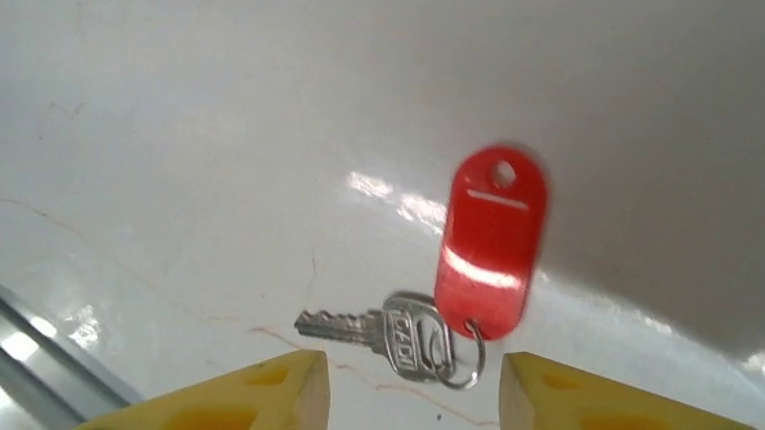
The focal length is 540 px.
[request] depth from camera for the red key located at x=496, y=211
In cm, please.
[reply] 12.4 cm
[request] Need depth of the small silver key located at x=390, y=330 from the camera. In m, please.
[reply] 0.147 m
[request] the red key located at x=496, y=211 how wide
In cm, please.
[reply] 2.3 cm
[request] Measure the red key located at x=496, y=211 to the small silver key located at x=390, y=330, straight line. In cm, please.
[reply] 4.8 cm
